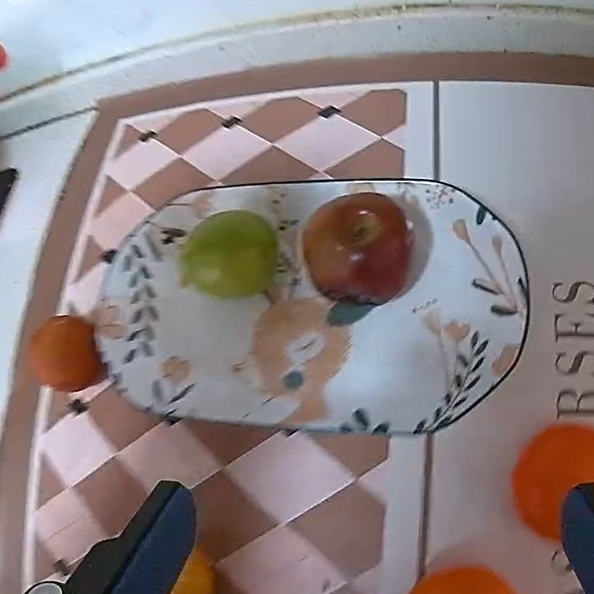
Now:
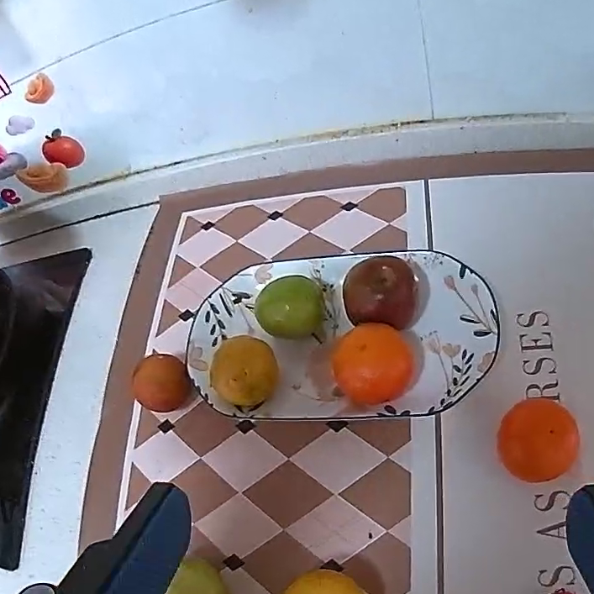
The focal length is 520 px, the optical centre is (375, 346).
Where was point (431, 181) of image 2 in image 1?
[443, 83]
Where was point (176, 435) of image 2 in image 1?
[89, 420]
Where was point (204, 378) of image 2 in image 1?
[118, 350]
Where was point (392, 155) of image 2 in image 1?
[392, 47]
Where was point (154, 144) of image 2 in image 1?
[86, 37]
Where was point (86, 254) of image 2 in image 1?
[12, 174]
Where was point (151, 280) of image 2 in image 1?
[75, 208]
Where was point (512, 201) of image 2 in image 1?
[552, 119]
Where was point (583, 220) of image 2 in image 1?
out of view
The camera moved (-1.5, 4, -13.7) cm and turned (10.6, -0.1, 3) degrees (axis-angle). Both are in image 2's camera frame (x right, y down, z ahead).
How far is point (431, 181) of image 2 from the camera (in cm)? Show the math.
In image 1: (443, 83)
Lens distortion: too large to triangulate
Depth ~ 53.8 cm
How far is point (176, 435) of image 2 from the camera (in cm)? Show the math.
In image 1: (89, 420)
Lens distortion: too large to triangulate
Depth ~ 45.0 cm
